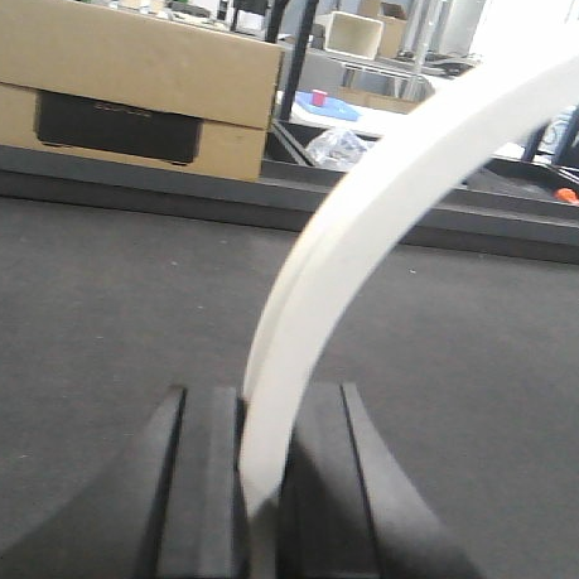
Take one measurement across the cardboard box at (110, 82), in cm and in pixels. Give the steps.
Actual span ≈ 21.0 cm
Opposite edges: (99, 157), (122, 12)
Span in pixels = sqrt((122 - 99)^2 + (157 - 12)^2) = 147 px
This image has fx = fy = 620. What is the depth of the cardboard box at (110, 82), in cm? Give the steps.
Depth = focal length * actual span / span in pixels = 620 * 21.0 / 147 = 88.6 cm
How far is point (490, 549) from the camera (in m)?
0.509
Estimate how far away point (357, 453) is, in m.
0.091
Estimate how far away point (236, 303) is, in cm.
78.7
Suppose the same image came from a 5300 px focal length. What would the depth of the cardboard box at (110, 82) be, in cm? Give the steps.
Depth = focal length * actual span / span in pixels = 5300 * 21.0 / 147 = 757.1 cm
